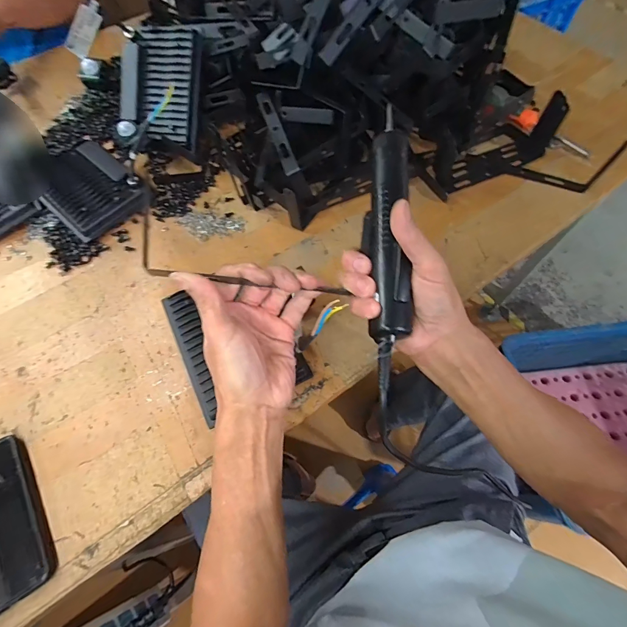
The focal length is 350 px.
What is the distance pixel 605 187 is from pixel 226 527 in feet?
2.552

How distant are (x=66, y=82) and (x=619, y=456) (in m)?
1.054

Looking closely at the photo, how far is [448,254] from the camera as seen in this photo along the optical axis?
1.590 ft

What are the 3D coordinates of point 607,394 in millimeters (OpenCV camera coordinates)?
(911, 251, 1085)

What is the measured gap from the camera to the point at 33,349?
17.59 inches

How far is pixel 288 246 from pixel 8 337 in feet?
1.251

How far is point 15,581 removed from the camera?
1.076ft

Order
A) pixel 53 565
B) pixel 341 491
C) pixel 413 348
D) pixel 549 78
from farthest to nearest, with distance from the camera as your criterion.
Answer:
pixel 341 491 → pixel 549 78 → pixel 53 565 → pixel 413 348

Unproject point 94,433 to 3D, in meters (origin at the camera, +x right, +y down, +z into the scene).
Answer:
(-0.249, 0.136, 0.398)

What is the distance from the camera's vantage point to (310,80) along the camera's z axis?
50.1 cm

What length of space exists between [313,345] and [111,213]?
1.188 feet

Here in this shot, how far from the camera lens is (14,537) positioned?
0.342m

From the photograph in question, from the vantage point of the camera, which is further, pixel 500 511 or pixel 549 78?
pixel 549 78

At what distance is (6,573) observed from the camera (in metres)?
0.332

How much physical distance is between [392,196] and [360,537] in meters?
0.458

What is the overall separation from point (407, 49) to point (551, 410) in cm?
49.2

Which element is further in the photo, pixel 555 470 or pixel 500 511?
pixel 500 511

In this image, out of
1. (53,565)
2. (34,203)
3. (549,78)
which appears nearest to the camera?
(53,565)

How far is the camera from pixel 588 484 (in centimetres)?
30.5

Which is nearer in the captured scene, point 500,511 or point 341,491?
point 500,511

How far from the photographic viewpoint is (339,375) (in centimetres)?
41.1

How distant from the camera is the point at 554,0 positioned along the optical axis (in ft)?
3.192

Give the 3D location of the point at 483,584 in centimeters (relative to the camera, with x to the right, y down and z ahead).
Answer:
(14.1, 22.5, 29.1)
